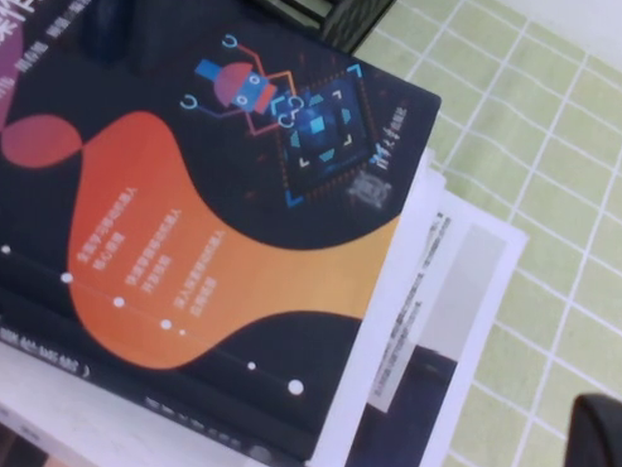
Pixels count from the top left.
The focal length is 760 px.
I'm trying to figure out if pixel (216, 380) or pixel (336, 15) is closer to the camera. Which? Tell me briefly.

Pixel (216, 380).

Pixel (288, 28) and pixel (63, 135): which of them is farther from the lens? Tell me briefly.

Pixel (288, 28) lies farther out.

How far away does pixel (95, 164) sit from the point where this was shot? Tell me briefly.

About 0.251 m.

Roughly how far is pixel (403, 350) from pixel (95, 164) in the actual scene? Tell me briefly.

I get 0.139 m.

